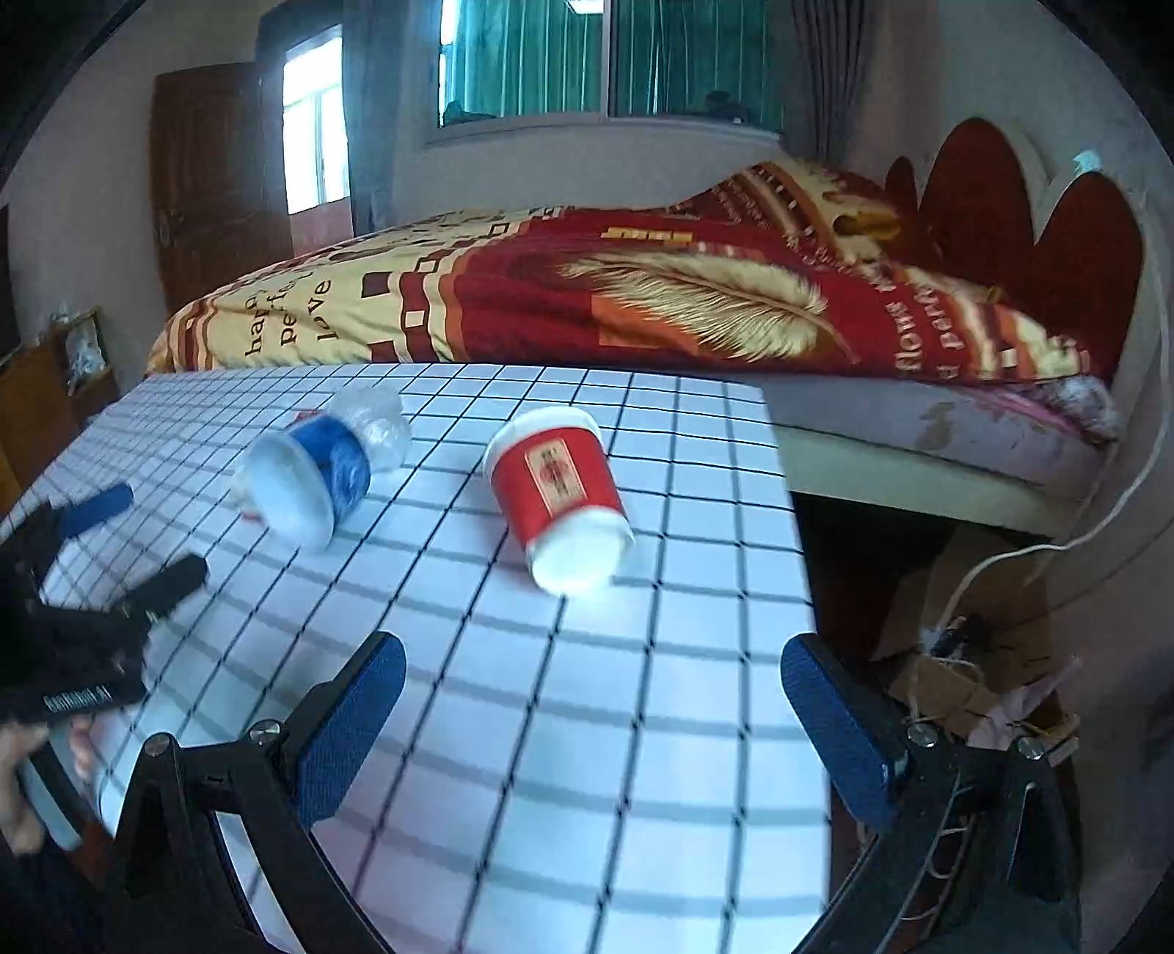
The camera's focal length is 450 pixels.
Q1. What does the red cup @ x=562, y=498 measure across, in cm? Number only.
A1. 5.8

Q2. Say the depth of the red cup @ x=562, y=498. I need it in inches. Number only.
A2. 8.2

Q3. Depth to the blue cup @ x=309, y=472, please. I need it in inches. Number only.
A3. 8.5

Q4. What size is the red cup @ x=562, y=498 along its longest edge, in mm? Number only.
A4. 100

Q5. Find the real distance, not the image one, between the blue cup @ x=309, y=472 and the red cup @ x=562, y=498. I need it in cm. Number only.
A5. 14.5

